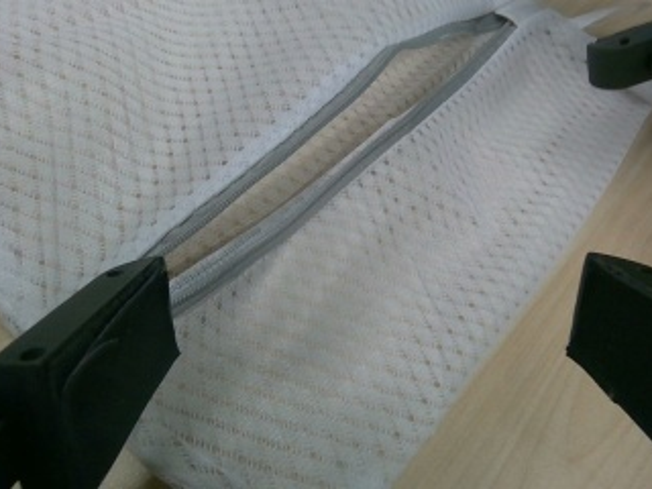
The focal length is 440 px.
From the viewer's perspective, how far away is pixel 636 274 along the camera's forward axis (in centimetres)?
8.1

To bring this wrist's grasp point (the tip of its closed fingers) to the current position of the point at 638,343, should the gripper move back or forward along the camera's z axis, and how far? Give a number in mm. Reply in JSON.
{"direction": "back", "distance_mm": 36}

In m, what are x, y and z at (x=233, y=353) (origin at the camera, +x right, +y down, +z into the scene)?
(-0.029, 0.034, 0.136)

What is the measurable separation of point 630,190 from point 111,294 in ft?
0.74

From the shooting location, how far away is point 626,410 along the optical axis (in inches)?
3.17

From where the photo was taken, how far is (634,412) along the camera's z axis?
0.08 m

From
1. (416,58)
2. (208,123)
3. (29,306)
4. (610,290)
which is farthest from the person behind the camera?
(416,58)

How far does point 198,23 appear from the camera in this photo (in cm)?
19.1

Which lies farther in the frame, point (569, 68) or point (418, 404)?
point (569, 68)

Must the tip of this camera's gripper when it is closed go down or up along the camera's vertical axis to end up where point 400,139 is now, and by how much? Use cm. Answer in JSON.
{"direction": "up", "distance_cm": 5.2}

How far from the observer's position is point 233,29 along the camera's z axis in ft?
0.64

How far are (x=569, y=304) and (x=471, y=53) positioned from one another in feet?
0.43

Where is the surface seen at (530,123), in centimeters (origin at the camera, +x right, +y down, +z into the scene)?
(9.8, -5.8, 21.1)

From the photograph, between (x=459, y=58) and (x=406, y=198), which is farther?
(x=459, y=58)

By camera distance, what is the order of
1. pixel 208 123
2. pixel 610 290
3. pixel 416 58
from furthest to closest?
pixel 416 58, pixel 208 123, pixel 610 290

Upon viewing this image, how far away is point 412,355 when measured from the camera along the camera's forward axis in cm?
14.8

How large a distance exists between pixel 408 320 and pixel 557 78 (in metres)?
0.16

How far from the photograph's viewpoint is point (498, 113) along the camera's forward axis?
0.21m

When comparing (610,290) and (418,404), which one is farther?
(418,404)

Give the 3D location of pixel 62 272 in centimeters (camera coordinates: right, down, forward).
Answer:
(-8.1, 0.8, 13.5)

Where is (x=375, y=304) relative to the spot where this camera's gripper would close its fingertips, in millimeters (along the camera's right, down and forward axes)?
(7, 13, 40)

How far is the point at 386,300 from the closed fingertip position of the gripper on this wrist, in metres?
0.04

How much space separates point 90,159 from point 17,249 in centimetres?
3.8

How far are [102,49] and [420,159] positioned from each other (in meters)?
0.14

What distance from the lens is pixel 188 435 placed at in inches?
4.86

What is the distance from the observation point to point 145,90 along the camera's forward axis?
0.559ft

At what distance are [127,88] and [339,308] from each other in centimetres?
11.6
